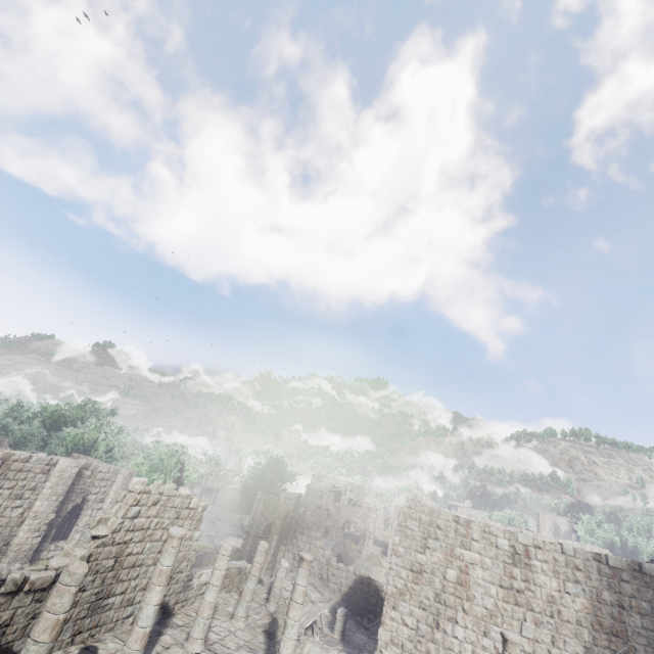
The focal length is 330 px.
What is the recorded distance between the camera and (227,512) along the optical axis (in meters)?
65.7

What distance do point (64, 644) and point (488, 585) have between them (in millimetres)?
14771

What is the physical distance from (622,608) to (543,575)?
241cm

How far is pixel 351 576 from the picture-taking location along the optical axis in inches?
869

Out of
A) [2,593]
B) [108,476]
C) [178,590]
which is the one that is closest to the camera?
[2,593]

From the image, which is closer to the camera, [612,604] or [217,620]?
[612,604]

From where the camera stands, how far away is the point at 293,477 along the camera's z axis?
73312 millimetres

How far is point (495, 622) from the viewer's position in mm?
12281

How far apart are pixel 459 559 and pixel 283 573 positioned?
34.5 feet

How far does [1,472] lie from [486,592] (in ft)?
81.4

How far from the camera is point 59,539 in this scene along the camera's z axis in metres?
21.5

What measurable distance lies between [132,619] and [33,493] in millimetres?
12419

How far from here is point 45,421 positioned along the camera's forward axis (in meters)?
39.0

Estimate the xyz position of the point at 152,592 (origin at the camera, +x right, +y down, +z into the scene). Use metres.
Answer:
(-5.37, 8.18, 10.09)

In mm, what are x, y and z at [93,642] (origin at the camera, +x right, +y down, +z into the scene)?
(-7749, 10462, 10852)

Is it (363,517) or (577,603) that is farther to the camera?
(363,517)

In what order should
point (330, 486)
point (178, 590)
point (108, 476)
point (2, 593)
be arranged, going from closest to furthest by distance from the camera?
point (2, 593), point (178, 590), point (108, 476), point (330, 486)

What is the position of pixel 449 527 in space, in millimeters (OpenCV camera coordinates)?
(5243, 8621, 14039)

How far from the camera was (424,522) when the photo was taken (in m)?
14.0

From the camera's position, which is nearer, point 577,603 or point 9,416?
point 577,603

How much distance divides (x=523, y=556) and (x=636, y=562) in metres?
3.74

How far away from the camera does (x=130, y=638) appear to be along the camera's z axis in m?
9.57

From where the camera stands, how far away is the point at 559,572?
1251 cm
